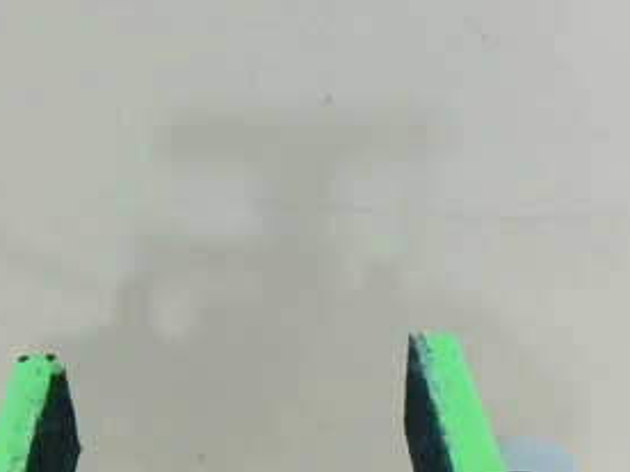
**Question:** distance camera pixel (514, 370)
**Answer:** approximately 25.2 cm

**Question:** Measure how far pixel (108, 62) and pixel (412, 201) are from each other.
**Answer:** approximately 9.9 cm

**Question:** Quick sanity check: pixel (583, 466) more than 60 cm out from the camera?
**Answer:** no

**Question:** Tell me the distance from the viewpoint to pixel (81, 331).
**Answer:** approximately 23.7 cm

